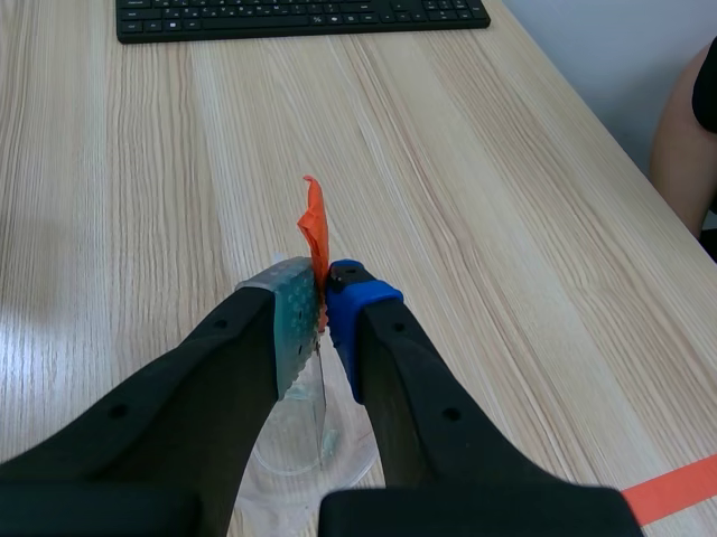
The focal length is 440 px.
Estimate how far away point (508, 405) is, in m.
0.29
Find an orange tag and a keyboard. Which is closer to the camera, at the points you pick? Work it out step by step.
Orange tag: at (312, 224), depth: about 11.9 cm
Keyboard: at (146, 21), depth: about 43.8 cm
Compare the depths: 11.9 < 43.8
Closer to the camera: orange tag
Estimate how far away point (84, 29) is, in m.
0.44
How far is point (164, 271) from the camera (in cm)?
31.5
